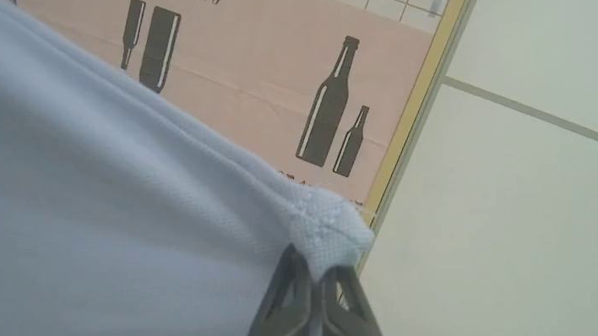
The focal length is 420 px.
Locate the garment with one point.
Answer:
(15, 252)

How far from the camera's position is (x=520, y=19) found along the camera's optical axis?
737mm

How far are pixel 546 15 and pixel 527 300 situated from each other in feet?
1.676

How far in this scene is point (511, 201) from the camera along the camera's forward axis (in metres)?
0.752

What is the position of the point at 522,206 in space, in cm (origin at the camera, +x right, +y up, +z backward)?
(40.7, -7.1, -75.1)

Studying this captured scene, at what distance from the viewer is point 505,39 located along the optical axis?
0.743 metres

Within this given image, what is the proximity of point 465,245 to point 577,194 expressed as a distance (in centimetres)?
21.2

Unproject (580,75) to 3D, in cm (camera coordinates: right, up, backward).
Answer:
(48.9, 16.0, -73.4)

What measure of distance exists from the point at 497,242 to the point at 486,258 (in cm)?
3.6

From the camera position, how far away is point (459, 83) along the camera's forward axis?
749 millimetres

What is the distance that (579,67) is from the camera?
73.3 centimetres

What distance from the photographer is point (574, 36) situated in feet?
2.397

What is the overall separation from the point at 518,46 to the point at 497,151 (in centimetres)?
18.1

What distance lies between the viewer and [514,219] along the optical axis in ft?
2.474

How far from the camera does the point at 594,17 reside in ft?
2.384
